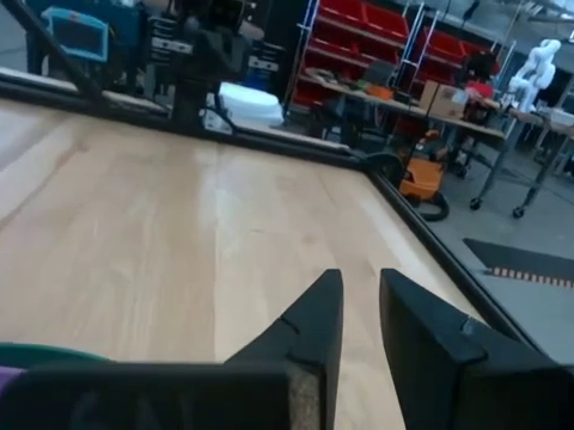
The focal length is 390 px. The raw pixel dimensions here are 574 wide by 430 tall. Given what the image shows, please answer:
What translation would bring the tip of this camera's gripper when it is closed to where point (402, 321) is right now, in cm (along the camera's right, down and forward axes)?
(0.4, 0.4, -2.7)

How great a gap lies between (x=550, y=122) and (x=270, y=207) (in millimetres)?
3641

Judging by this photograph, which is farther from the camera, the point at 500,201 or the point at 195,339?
the point at 500,201

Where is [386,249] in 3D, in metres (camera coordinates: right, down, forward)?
(0.109, 0.037, 0.414)

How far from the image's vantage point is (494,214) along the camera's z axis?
3.060m

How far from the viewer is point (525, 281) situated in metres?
2.257

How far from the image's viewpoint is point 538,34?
3.740 m

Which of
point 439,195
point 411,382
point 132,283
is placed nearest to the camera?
point 411,382

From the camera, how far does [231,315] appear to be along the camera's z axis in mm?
284

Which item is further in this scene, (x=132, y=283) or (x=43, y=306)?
(x=132, y=283)

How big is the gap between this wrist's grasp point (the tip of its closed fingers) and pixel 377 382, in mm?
185

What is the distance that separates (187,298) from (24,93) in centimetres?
40.5

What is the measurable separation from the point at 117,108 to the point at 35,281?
33.2cm

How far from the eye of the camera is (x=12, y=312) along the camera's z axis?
9.74 inches

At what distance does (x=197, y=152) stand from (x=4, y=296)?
0.290 meters

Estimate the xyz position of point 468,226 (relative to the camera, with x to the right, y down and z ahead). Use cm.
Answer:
(132.8, 8.3, 272.9)

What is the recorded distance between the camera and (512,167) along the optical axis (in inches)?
158.20

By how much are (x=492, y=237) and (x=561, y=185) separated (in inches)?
90.96

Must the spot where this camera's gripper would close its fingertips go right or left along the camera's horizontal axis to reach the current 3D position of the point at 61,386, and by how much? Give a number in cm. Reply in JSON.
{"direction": "left", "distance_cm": 4.1}

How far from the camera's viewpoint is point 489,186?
330.1cm

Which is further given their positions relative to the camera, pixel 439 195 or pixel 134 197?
pixel 439 195

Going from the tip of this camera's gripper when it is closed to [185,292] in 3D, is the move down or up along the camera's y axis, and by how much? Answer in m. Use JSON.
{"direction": "down", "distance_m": 0.038}

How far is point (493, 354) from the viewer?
2.27 inches

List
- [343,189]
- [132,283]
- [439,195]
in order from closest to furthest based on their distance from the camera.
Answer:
[132,283]
[343,189]
[439,195]

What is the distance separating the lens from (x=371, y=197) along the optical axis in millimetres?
518

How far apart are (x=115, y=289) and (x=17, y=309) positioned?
55 millimetres

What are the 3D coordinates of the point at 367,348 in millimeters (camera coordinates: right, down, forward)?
(61, 100, 286)
